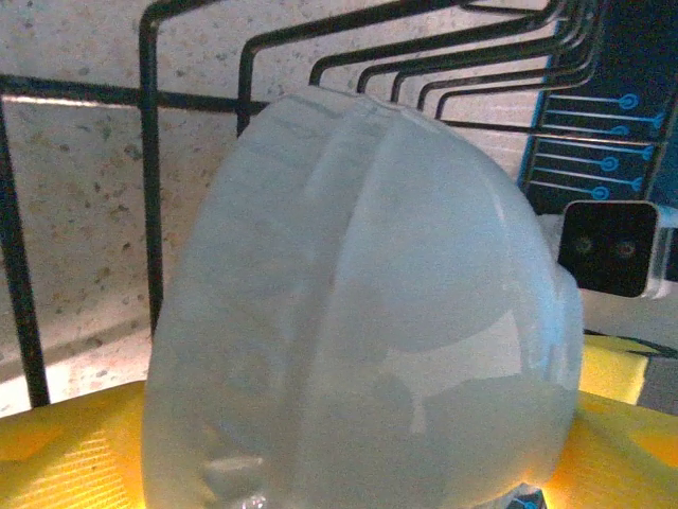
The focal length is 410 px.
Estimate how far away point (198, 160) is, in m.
0.121
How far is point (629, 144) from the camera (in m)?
0.489
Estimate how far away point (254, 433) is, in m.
0.062
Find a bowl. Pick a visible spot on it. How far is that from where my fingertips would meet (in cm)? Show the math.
Where the fingertips would meet: at (344, 405), depth ≈ 9.3 cm
Bowl: at (360, 298), depth ≈ 6.3 cm
Forward = object depth - fingertip depth = 6.3 - 9.3 = -3.0 cm
Right of the fingertips ≈ 0.2 cm
Down from the fingertips ≈ -2.7 cm
Straight-line distance = sqrt(forward^2 + right^2 + down^2) = sqrt((-3.0)^2 + 0.2^2 + (-2.7)^2) = 4.0 cm
